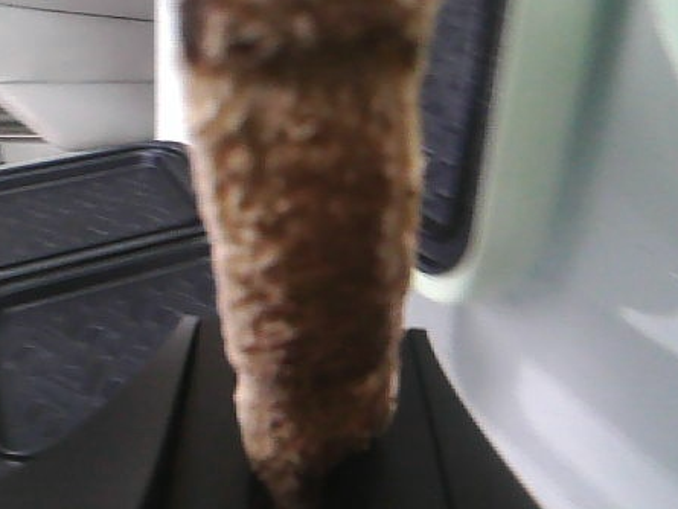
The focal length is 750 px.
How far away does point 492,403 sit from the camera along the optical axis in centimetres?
34.3

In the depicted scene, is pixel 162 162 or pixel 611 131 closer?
pixel 611 131

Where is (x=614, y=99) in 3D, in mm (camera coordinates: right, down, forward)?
(96, -54, 263)

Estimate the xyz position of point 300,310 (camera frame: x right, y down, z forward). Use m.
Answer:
(-0.004, 0.005, 0.071)

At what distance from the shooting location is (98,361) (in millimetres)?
276

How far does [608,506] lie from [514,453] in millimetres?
51

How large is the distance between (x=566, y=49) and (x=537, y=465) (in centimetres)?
17.6

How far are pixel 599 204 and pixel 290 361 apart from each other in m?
0.224

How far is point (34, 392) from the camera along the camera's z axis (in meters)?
0.262

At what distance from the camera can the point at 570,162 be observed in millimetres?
284

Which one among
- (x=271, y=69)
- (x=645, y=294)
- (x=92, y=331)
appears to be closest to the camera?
(x=271, y=69)

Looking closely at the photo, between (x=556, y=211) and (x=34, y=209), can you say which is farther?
(x=34, y=209)

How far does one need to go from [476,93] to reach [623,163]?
6.3 cm

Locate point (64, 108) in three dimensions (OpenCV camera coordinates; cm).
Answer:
(-51.8, -27.5, 138.1)

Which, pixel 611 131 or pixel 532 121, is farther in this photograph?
pixel 611 131

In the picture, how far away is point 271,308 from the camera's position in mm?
71

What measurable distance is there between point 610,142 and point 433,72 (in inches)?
2.63

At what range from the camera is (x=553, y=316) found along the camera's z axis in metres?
0.302

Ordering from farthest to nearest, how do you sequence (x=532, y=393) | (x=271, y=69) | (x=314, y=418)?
(x=532, y=393)
(x=314, y=418)
(x=271, y=69)

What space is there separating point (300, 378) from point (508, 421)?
0.901ft

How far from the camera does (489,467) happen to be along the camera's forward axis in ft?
0.276

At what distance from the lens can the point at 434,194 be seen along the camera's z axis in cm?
26.8

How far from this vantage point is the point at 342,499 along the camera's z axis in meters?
0.081
